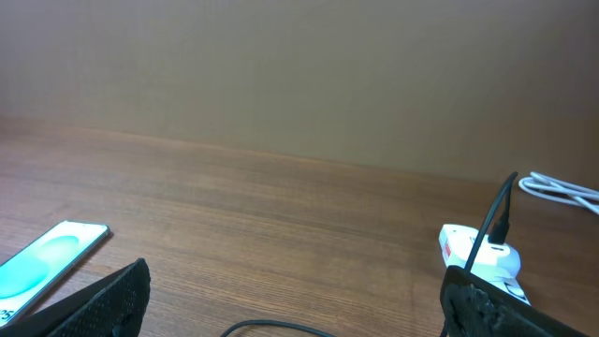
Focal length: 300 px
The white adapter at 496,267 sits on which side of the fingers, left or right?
Right.
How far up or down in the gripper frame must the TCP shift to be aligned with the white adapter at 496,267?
Down by 15.0 centimetres.
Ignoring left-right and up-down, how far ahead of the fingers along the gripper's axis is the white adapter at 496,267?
Roughly 16.8 centimetres.
